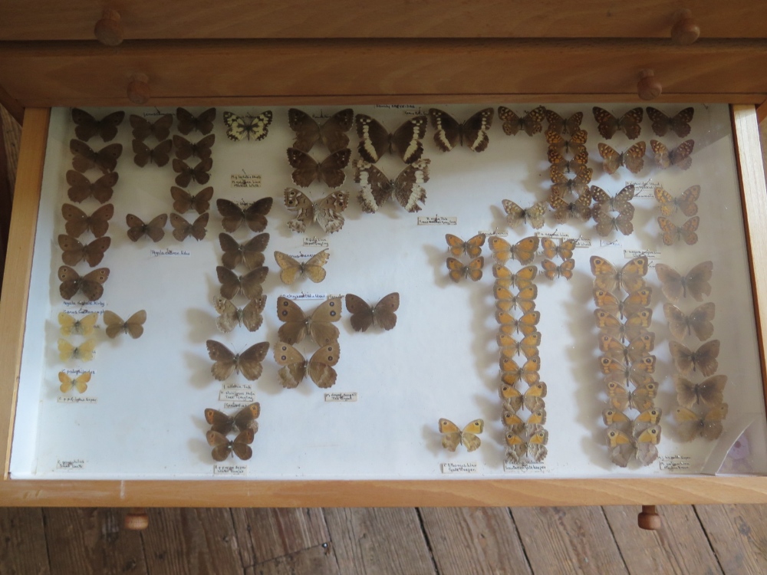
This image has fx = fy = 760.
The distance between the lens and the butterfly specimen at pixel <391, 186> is 664 mm.
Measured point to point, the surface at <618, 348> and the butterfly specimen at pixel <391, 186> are 239 mm apart.
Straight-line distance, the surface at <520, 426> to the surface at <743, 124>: 327 mm.
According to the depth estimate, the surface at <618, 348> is 641 mm from the camera.
